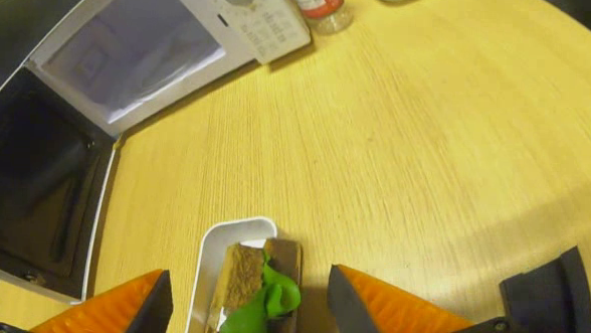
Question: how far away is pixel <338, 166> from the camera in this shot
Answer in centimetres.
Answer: 29.5cm or so.

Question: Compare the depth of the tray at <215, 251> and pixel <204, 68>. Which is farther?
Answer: Pixel <204, 68> is deeper.

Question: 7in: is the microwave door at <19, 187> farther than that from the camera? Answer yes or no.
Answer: Yes

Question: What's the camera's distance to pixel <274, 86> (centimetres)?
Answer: Around 40.6cm.

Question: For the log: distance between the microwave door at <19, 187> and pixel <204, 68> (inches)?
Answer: It comes to 12.8in.

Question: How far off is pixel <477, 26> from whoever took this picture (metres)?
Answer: Somewhere near 0.298m.

